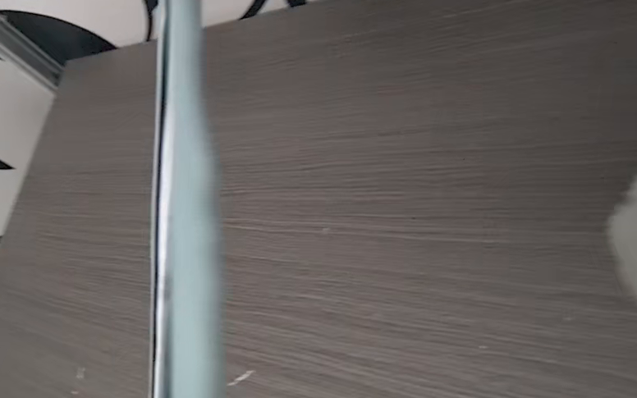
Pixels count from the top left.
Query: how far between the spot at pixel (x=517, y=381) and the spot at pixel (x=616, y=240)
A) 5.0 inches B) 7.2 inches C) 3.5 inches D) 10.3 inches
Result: A
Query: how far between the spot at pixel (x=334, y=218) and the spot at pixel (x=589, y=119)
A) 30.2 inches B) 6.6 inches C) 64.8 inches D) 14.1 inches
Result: B
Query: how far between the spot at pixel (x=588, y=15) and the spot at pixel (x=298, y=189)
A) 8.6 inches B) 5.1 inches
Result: A
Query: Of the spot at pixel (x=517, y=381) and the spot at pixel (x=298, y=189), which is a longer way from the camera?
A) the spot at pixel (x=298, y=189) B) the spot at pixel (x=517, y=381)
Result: A
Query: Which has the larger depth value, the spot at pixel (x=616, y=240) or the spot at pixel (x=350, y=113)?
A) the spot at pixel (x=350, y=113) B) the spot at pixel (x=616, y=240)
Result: A
